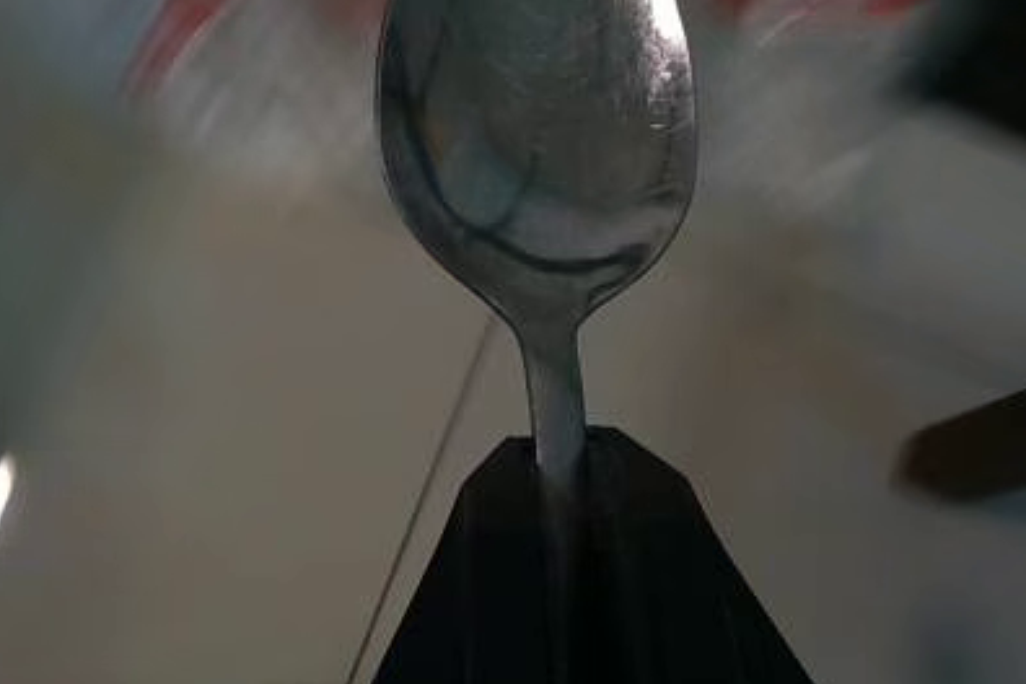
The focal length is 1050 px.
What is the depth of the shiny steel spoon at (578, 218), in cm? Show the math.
Physical span ~ 3.2 cm
Opposite edges: (412, 230), (686, 211)
Span in the image = sqrt((686 - 412)**2 + (230 - 211)**2) = 275 px
Distance = focal length * physical span / span in the image = 1050 * 3.2 / 275 = 12.2 cm
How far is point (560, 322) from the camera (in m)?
0.115
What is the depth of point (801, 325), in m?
0.782
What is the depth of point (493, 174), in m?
0.118
